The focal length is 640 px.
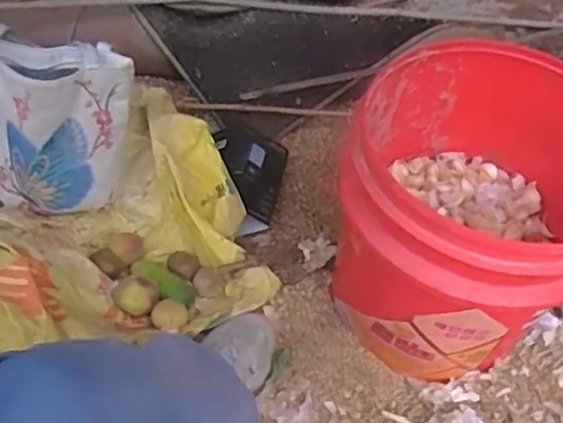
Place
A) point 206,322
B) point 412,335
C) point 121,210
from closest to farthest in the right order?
point 412,335 < point 206,322 < point 121,210

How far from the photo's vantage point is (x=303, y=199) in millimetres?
1015

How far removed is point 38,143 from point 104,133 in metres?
0.087

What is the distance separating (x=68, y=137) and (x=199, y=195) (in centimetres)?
20.7

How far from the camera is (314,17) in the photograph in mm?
1142

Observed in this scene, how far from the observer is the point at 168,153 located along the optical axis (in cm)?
95.1

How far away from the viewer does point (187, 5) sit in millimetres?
1136

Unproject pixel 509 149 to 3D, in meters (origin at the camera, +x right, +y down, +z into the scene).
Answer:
(0.313, -0.086, 0.885)

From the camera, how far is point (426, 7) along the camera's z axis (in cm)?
138.2

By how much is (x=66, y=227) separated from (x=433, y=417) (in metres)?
0.565

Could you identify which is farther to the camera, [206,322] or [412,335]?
[206,322]

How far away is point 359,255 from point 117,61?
0.435 metres

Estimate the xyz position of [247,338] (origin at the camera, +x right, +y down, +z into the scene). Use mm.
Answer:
(-44, 163, 819)

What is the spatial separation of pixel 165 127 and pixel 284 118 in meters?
0.282

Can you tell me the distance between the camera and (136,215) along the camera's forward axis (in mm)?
952

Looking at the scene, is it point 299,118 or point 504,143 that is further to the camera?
point 299,118

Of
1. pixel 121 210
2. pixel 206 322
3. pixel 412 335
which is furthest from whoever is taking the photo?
pixel 121 210

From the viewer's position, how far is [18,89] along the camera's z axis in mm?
809

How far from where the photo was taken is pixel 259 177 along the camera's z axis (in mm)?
1039

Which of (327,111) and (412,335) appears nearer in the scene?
(412,335)

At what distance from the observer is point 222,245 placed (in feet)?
2.945

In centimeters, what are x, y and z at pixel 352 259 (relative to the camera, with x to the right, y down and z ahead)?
(10.3, 7.1, 94.0)

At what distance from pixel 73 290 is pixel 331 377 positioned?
1.161ft
